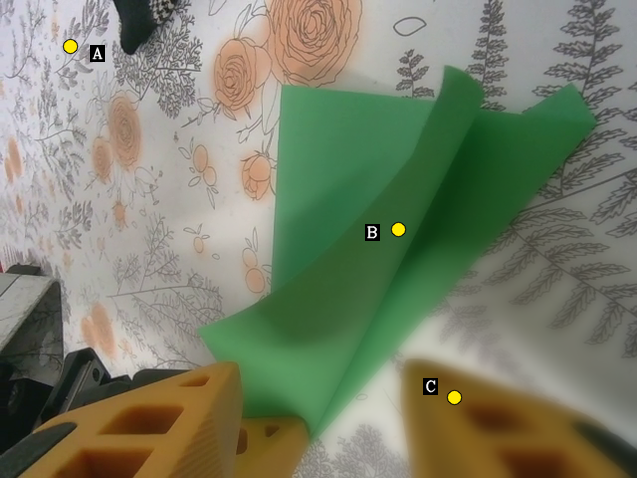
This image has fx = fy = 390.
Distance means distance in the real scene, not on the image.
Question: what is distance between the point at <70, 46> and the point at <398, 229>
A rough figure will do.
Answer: 27 cm.

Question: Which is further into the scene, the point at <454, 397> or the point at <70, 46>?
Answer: The point at <70, 46>.

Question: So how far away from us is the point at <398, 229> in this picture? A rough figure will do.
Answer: 9 cm.

